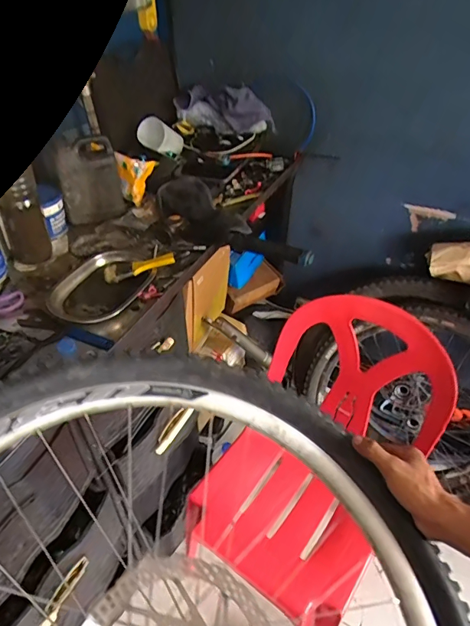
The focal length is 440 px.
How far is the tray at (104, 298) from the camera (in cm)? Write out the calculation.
Opposite edges: (56, 317), (131, 255)
True size: about 18.9 cm
Size in the image = sqrt((131 - 56)^2 + (317 - 255)^2) = 97 px
Depth = focal length * true size / size in the image = 440 * 18.9 / 97 = 85.7 cm
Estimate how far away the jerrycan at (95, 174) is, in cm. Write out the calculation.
Opposite edges: (79, 138), (99, 222)
True size: about 19.2 cm
Size in the image = sqrt((99 - 79)^2 + (222 - 138)^2) = 86 px
Depth = focal length * true size / size in the image = 440 * 19.2 / 86 = 98.2 cm
